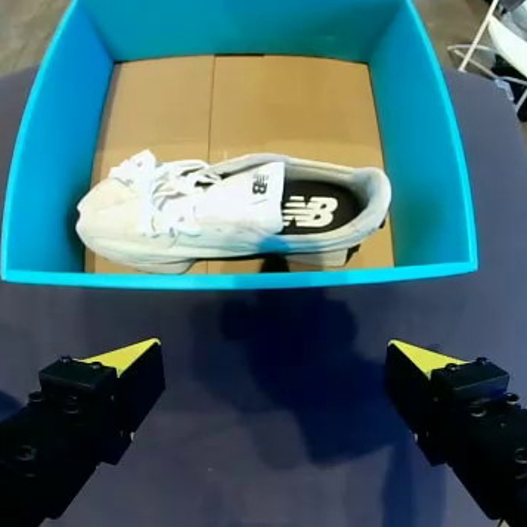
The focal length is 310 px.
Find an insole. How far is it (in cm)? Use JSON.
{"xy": [316, 208], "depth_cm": 28.8}
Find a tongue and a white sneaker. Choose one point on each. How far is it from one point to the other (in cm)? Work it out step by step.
Tongue: at (244, 198), depth ≈ 21.7 cm
White sneaker: at (155, 216), depth ≈ 23.5 cm
Offset in the image plane ≈ 7.4 cm
Depth offset = 23.5 - 21.7 = 1.8 cm
Distance = √(offset in the image plane² + depth offset²) = √(7.4² + 1.8²) = 7.6 cm
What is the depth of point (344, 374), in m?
0.320
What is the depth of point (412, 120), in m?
0.286
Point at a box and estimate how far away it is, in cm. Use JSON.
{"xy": [204, 14], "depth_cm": 28.1}
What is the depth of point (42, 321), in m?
0.289
